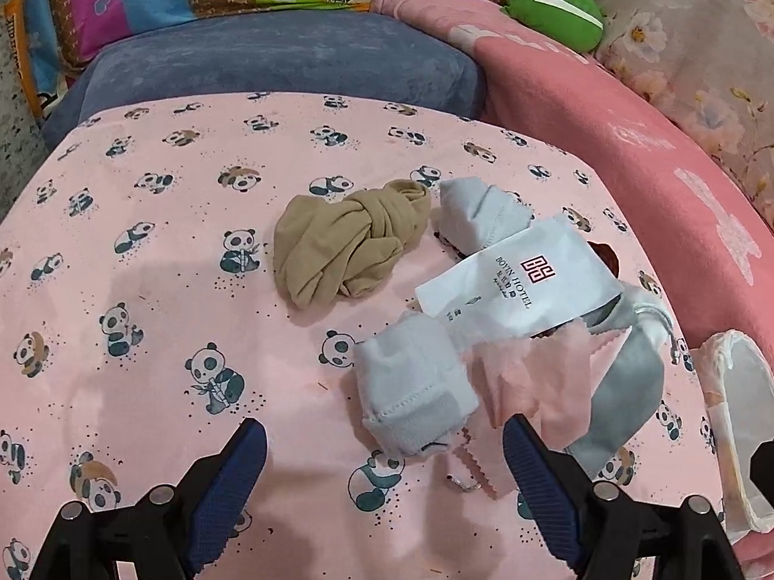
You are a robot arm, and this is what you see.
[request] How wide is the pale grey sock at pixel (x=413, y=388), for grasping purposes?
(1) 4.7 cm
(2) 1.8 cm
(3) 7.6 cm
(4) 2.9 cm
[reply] (1) 4.7 cm
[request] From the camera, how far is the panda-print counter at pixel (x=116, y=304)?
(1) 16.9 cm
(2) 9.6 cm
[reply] (1) 16.9 cm
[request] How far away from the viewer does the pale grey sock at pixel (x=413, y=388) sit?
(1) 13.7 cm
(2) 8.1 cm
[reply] (1) 13.7 cm
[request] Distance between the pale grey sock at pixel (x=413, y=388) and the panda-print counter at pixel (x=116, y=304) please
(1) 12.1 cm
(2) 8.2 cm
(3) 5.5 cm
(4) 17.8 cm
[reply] (4) 17.8 cm
